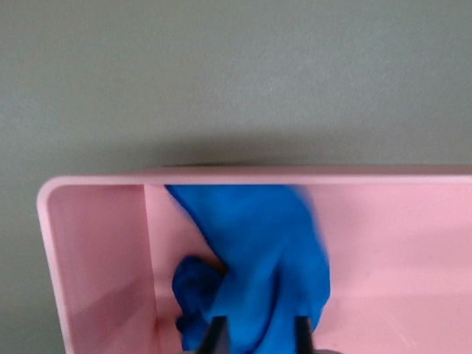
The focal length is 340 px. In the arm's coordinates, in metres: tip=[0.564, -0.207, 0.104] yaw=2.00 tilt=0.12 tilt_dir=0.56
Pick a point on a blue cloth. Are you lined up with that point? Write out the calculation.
Blue cloth: pixel (254, 280)
Spot straight below the gripper: (263, 284)
Offset right in the picture: about -0.005 m
Offset up in the picture: about 0.002 m
Picture right, in the arm's axes = (cos(yaw), sin(yaw)) = (cos(2.00), sin(2.00)) = (-0.416, 0.909)
Picture up, in the arm's axes = (-sin(yaw), cos(yaw)) = (-0.909, -0.416)
Move = offset right * picture right + offset up * picture up = -0.005 * (-0.416, 0.909) + 0.002 * (-0.909, -0.416) = (0.000, -0.005) m
Goal = tip + move = (0.564, -0.207) + (0.000, -0.005) = (0.564, -0.212) m
Distance to move = sqrt(0.000^2 + (-0.005)^2) = 0.005 m
Lined up (within 0.02 m)? 0.005 < 0.02, so yes
